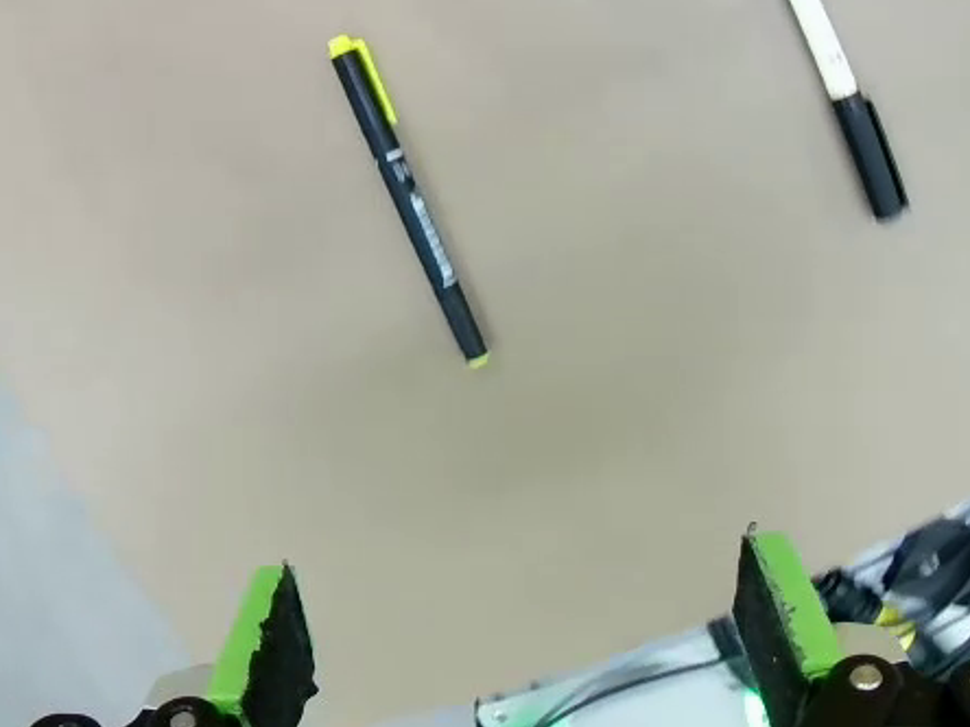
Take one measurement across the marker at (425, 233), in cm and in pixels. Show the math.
Actual span ≈ 13.6 cm
Opposite edges: (341, 35), (482, 364)
Span in the image = √((482 − 341)² + (364 − 35)²) = 358 px
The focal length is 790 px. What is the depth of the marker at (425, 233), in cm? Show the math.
Distance = focal length × actual span / span in the image = 790 × 13.6 / 358 = 30.0 cm
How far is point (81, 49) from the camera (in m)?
0.296
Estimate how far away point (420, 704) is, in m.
0.371
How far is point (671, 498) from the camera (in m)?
0.318
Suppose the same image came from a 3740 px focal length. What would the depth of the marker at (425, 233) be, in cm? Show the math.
Distance = focal length × actual span / span in the image = 3740 × 13.6 / 358 = 142.1 cm
